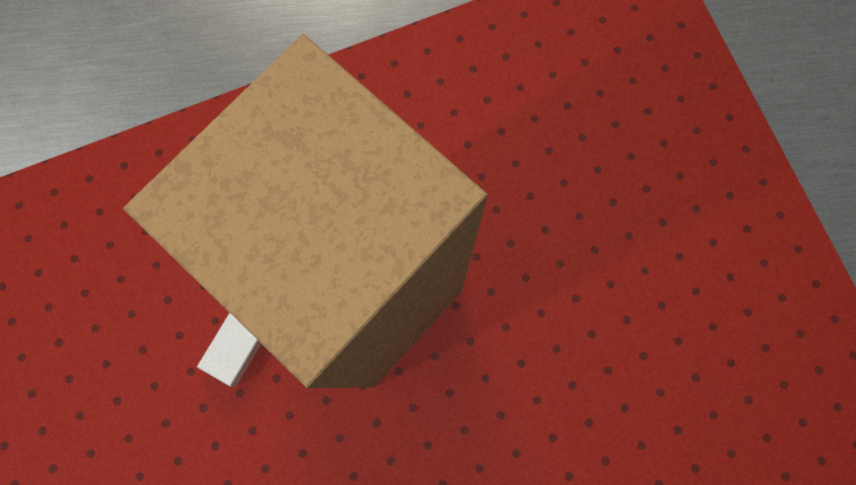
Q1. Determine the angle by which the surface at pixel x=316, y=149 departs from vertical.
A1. around 90 deg

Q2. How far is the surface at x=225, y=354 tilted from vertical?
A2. around 90 deg

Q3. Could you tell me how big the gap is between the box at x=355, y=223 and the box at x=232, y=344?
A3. around 1.3 cm

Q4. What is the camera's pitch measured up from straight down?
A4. around 12 deg

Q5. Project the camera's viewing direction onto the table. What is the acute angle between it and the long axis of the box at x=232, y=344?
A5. around 32 deg

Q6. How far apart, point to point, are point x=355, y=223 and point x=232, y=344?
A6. around 26.8 cm

